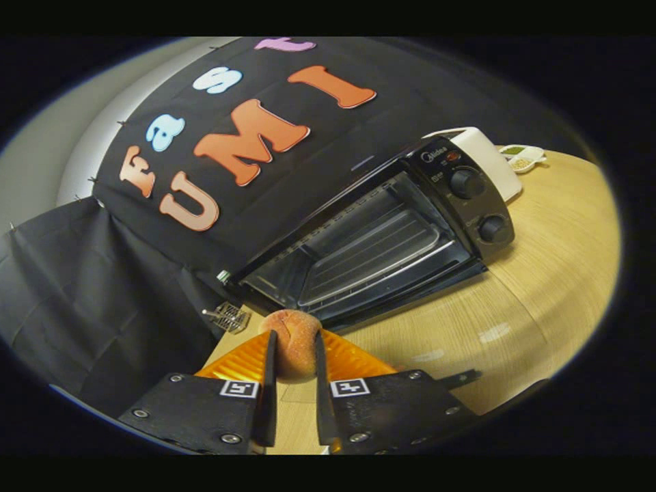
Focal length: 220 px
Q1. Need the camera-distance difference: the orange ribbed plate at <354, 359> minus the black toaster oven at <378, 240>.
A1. Around -10.1 in

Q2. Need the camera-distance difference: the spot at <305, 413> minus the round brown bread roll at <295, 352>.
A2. Around 3.8 in

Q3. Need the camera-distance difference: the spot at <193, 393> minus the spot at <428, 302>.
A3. Around -8.4 in

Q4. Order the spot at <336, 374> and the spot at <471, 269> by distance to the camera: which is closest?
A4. The spot at <336, 374>

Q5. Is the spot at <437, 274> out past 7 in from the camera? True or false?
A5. True

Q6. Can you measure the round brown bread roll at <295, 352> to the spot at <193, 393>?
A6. Around 2.9 in

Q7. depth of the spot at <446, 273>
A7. Around 9.5 in

